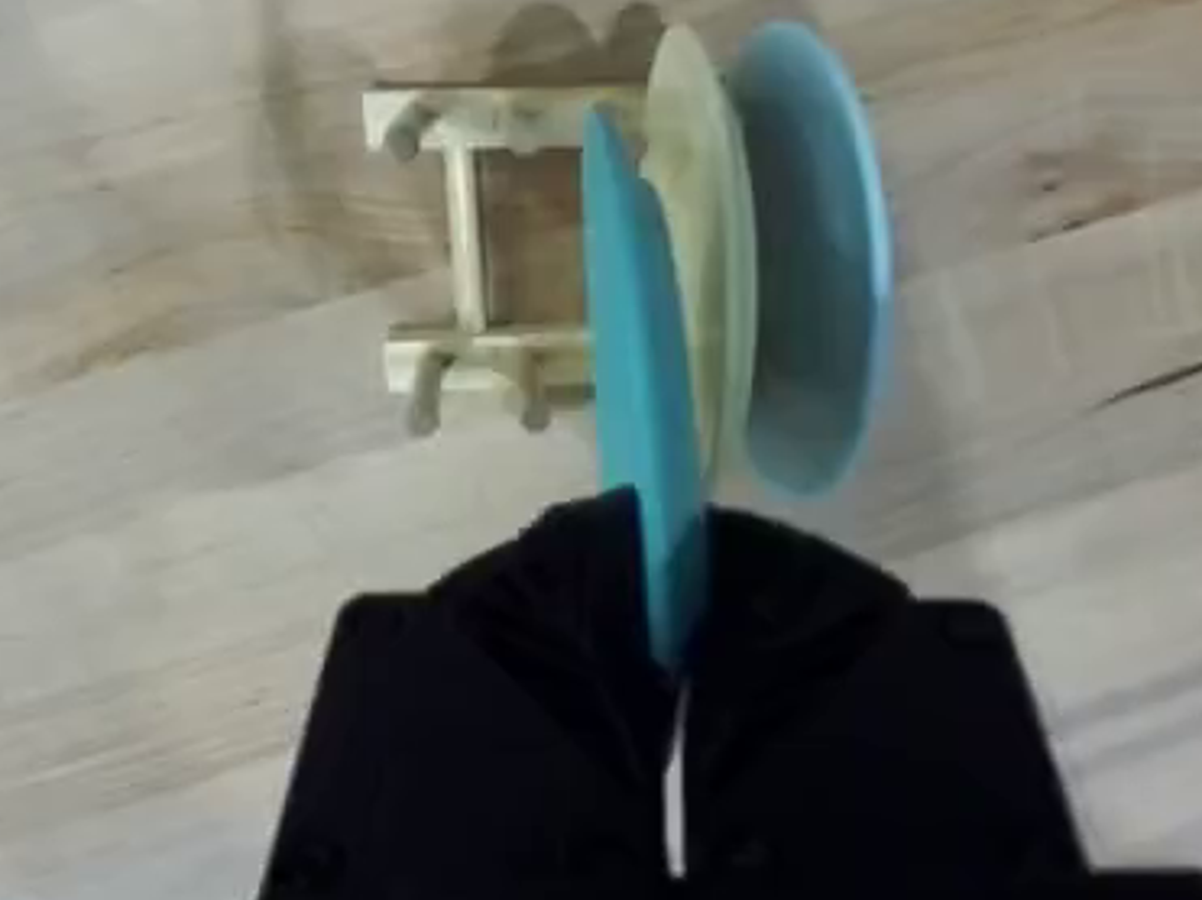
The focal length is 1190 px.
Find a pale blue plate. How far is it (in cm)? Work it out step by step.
Pixel: (824, 231)
Endpoints: (804, 26), (826, 491)
Size in pixels = √((826 − 804)² + (491 − 26)²) = 466 px
Real size ≈ 10.2 cm
Distance from the camera = focal length × real size ÷ size in pixels = 1190 × 10.2 ÷ 466 = 26.0 cm
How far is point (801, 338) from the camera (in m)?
0.267
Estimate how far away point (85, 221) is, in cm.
32.5
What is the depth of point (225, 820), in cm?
39.0
